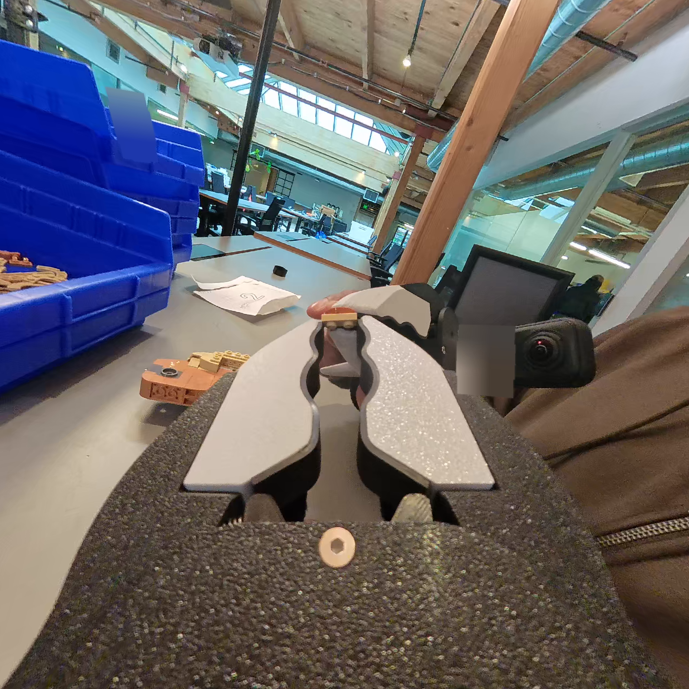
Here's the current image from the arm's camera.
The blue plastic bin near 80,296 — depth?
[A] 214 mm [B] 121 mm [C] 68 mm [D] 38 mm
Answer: A
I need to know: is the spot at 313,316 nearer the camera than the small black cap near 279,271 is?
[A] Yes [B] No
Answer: A
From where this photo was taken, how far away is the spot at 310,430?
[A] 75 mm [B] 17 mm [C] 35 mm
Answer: A
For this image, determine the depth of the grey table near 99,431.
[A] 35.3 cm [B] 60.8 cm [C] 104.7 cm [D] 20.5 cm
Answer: D
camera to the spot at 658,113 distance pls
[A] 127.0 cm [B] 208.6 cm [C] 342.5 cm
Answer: B
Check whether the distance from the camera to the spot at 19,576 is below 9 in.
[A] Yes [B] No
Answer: A
